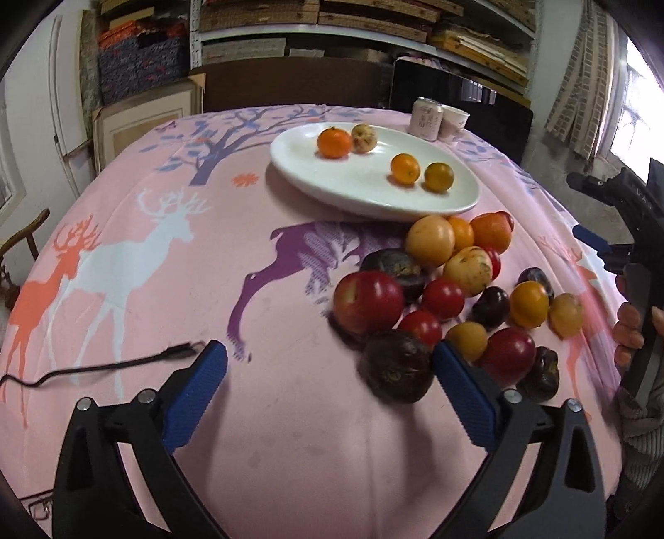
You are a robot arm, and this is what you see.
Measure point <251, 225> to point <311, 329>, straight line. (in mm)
Close to 116 mm.
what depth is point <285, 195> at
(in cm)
Looks like 25.5 cm.
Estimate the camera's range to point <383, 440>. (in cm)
It's about 11.2 cm away.
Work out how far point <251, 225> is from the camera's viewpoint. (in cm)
Approximately 21.9 cm.
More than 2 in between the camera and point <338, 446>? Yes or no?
yes
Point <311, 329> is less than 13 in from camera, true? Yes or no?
yes
